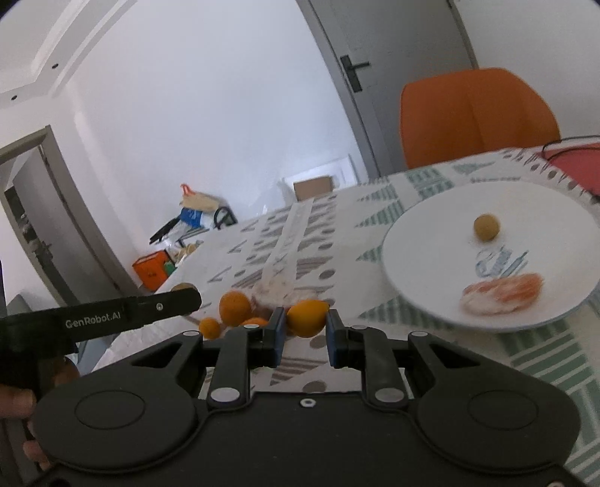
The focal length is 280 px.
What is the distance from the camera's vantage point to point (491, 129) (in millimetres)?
588

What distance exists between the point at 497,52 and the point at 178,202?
7.697ft

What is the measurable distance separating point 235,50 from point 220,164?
79.4 cm

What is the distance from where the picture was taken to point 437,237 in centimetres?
25.8

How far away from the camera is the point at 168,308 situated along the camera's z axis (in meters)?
0.15

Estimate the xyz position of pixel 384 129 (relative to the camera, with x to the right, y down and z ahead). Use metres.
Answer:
(0.448, -0.690, 1.499)

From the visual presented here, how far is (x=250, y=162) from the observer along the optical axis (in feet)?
5.82

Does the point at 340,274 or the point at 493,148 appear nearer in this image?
the point at 340,274

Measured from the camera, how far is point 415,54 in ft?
4.02

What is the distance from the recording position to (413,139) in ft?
2.00

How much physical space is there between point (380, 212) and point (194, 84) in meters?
1.77

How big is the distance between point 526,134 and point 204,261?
837mm

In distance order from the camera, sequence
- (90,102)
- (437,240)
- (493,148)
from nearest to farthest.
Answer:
(437,240), (493,148), (90,102)

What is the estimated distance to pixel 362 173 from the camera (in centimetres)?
167.7

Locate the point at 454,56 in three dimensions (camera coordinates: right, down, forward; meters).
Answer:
(0.845, -1.103, 1.168)

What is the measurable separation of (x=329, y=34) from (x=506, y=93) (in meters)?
1.15

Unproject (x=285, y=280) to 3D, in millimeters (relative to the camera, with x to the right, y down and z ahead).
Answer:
(-27, 39, 329)

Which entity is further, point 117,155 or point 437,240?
point 117,155

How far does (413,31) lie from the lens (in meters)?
1.15

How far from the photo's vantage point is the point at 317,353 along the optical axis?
0.22 meters

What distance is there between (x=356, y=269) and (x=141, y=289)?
109.92 inches

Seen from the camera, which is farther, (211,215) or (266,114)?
(211,215)

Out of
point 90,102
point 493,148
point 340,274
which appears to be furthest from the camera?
point 90,102
